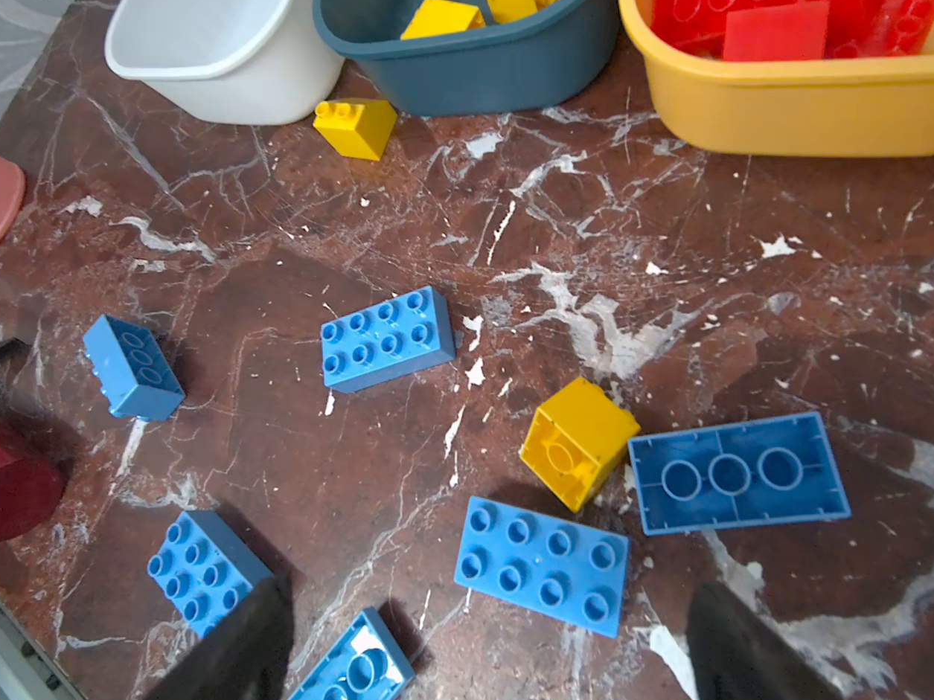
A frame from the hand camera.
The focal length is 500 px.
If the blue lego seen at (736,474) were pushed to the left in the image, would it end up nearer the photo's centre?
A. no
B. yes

B

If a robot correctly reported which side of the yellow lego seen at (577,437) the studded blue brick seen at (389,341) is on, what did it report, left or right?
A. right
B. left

B

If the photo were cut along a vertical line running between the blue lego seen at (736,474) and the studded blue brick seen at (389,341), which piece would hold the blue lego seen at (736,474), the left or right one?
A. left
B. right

B

